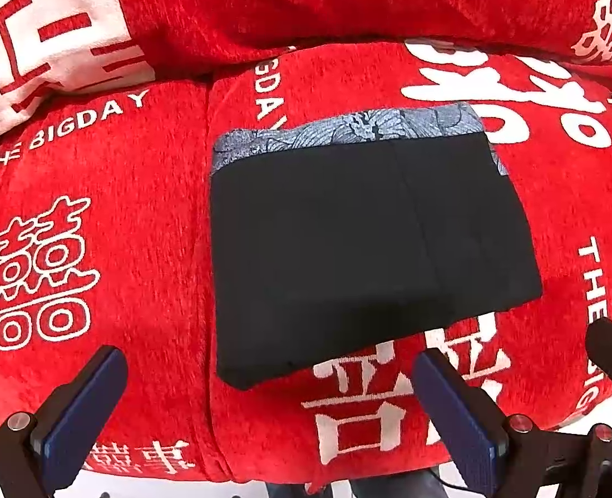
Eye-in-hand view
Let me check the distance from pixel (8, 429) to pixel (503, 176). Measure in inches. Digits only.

15.0

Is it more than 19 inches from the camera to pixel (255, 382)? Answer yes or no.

no

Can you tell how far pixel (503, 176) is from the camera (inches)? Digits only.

11.5

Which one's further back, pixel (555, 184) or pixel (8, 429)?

pixel (555, 184)

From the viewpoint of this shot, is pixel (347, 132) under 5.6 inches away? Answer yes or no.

no

